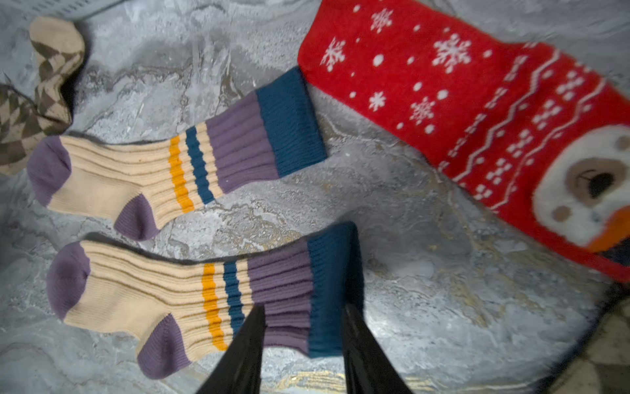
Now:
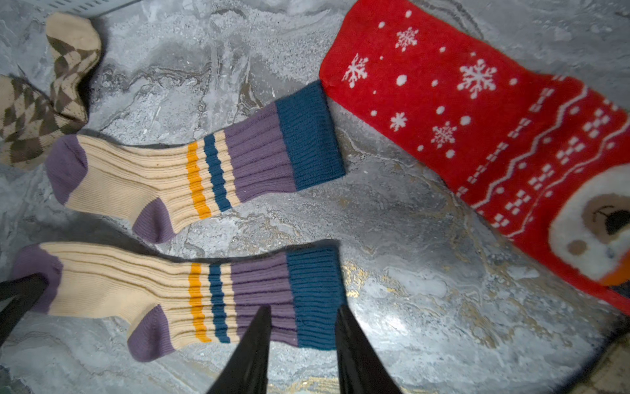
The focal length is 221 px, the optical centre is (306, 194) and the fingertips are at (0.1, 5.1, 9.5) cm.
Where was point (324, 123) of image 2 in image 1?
[303, 107]
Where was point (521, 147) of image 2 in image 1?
[498, 116]
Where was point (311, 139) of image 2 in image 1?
[291, 124]
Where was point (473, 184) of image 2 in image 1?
[453, 157]
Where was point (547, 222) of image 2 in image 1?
[530, 191]
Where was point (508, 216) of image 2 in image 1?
[490, 186]
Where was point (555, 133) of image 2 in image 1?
[530, 98]
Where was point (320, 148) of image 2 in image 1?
[300, 131]
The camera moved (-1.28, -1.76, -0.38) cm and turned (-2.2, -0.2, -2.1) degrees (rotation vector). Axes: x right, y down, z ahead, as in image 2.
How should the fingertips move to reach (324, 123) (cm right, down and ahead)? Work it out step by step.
Match in image 1: (303, 107)
Lens distortion: small
Without the rotation = (303, 107) rotated by (2.2, 0.2, 2.1) degrees = (307, 97)
Parallax in y = 97 - 123 = -26 px
Pixels from centre = 97 - 194 = -97 px
Depth = (focal length × move down - pixels from centre × move ahead) / parallax = (221 × (-1.76) - (-97) × (-0.38)) / (-26) = (-388.96 - 36.86) / (-26) = -425.82 / (-26) = 16.4 cm
Right of the camera ≈ 1.3 cm
Down from the camera ≈ -4.9 cm
From the fingertips = (right, down, depth) - fingertips = (1.3, -4.9, 16.4) - (0.1, 5.1, 9.5) = (1.2, -10.0, 6.9) cm
Between the fingers? no
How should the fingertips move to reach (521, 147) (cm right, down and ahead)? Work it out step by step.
Match in image 1: (498, 116)
Lens distortion: small
Without the rotation = (498, 116) rotated by (2.2, 0.2, 2.1) degrees = (505, 113)
Parallax in y = 113 - 147 = -34 px
Pixels from centre = 113 - 194 = -81 px
Depth = (focal length × move down - pixels from centre × move ahead) / parallax = (221 × (-1.76) - (-81) × (-0.38)) / (-34) = (-388.96 - 30.78) / (-34) = -419.74 / (-34) = 12.3 cm
Right of the camera ≈ 12.0 cm
Down from the camera ≈ -2.4 cm
From the fingertips = (right, down, depth) - fingertips = (12.0, -2.4, 12.3) - (0.1, 5.1, 9.5) = (11.9, -7.5, 2.8) cm
Between the fingers? no
